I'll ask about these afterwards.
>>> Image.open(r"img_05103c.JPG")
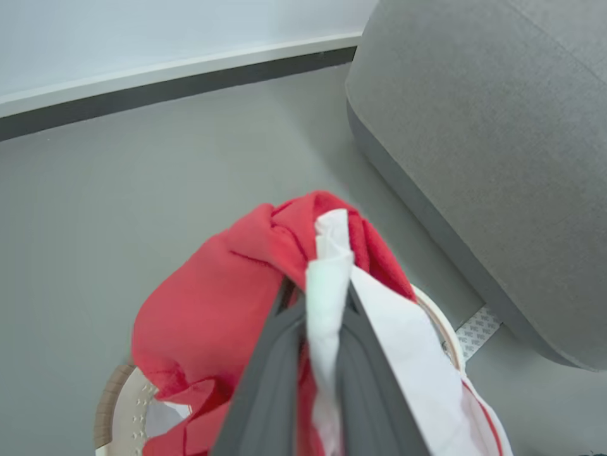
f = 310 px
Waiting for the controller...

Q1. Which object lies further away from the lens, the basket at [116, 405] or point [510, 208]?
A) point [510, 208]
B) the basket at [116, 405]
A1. A

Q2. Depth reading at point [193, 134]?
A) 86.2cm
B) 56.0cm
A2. B

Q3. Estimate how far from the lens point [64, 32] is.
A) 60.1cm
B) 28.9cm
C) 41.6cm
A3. C

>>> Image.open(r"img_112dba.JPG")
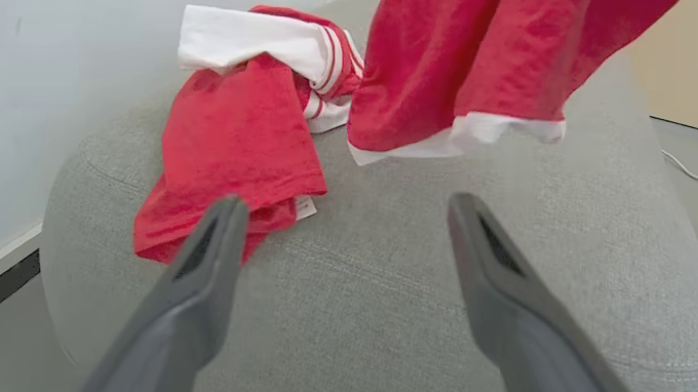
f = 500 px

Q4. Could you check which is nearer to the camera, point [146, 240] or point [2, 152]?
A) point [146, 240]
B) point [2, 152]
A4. A

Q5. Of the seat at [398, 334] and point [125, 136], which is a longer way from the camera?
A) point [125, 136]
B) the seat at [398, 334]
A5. A

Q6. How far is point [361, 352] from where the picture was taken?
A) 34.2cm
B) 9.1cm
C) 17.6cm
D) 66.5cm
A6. A

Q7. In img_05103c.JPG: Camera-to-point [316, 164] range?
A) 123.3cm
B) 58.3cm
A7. B

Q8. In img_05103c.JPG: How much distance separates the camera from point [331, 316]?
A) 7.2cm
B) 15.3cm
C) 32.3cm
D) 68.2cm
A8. A

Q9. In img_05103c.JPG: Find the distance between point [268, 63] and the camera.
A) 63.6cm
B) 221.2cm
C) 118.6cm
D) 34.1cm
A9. A

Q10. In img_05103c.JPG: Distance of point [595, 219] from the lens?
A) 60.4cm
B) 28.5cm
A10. B

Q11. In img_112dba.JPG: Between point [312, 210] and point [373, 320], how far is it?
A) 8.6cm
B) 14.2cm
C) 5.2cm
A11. A

